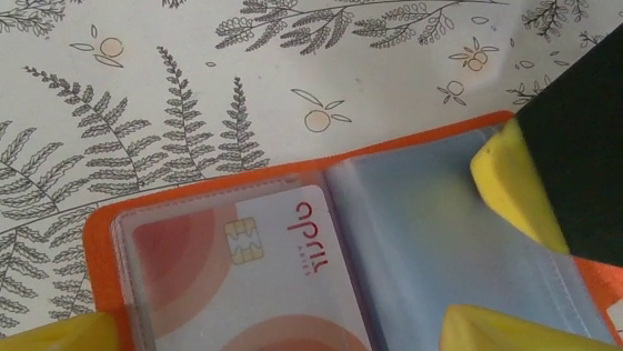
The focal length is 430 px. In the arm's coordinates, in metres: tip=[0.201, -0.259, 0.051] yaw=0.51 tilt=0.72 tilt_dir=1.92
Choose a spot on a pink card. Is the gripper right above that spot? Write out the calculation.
Pink card: pixel (245, 316)
Where the gripper would land: (267, 322)
Gap right in the picture ≈ -0.006 m
Gap up in the picture ≈ 0.002 m
Picture right, in the arm's axes = (cos(yaw), sin(yaw)) = (cos(0.51), sin(0.51)) = (0.873, 0.488)
Picture up, in the arm's axes = (-sin(yaw), cos(yaw)) = (-0.488, 0.873)
Move = gap right × picture right + gap up × picture up = -0.006 × (0.873, 0.488) + 0.002 × (-0.488, 0.873) = (-0.006, -0.001) m
Goal = tip + move = (0.201, -0.259) + (-0.006, -0.001) = (0.195, -0.260) m
Distance to move = √((-0.006)² + (-0.001)²) = 0.006 m
Lined up (within 0.02 m)? 0.006 < 0.02, so yes
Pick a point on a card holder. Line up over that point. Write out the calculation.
Card holder: pixel (412, 238)
Where the gripper would land: (267, 322)
Gap right in the picture ≈ 0.044 m
Gap up in the picture ≈ 0.023 m
Picture right, in the arm's axes = (cos(yaw), sin(yaw)) = (cos(0.51), sin(0.51)) = (0.873, 0.488)
Picture up, in the arm's axes = (-sin(yaw), cos(yaw)) = (-0.488, 0.873)
Move = gap right × picture right + gap up × picture up = 0.044 × (0.873, 0.488) + 0.023 × (-0.488, 0.873) = (0.027, 0.042) m
Goal = tip + move = (0.201, -0.259) + (0.027, 0.042) = (0.228, -0.217) m
Distance to move = √(0.027² + 0.042²) = 0.050 m
Lined up before the move (within 0.02 m)? 0.050 ≥ 0.02, so no
